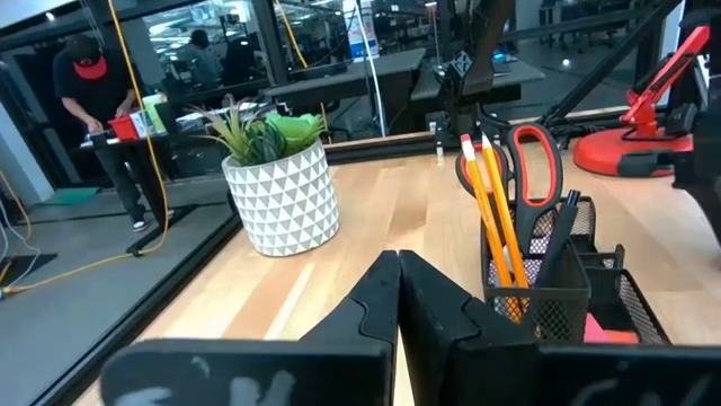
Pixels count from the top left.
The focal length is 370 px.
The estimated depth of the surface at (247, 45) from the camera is 3.29 m.
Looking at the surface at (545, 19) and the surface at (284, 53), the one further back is the surface at (545, 19).
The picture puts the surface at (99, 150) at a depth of 2.27 m.
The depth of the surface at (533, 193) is 0.50 m.
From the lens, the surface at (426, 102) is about 1.01 m away.
